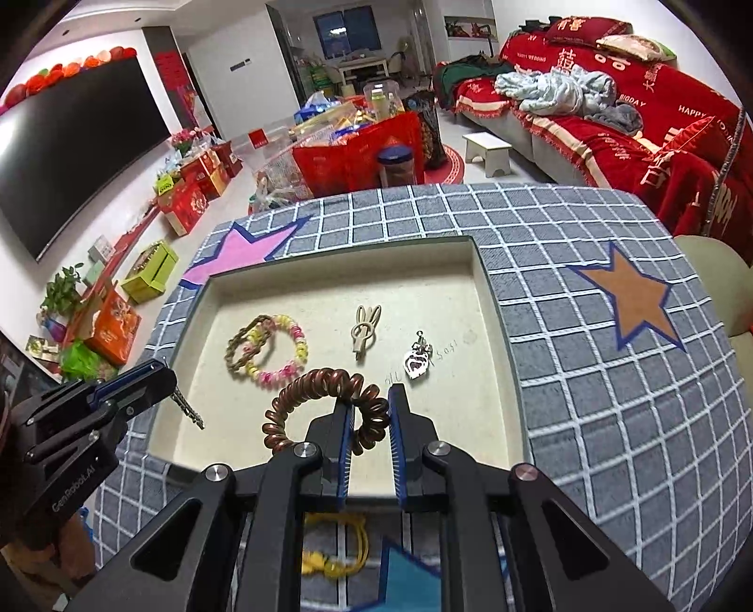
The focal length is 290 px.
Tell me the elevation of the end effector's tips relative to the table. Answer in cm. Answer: ~7.7 cm
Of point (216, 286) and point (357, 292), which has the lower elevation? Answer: Point (357, 292)
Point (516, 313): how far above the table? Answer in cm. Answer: ~0.0 cm
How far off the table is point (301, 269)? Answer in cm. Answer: ~2.3 cm
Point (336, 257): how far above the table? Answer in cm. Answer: ~2.9 cm
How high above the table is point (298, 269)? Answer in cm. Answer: ~2.3 cm
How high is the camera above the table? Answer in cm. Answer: ~20.0 cm
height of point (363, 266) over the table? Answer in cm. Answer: ~1.7 cm
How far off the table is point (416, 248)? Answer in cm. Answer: ~2.7 cm
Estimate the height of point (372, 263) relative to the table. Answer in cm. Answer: ~1.9 cm
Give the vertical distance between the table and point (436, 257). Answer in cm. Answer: ~1.8 cm
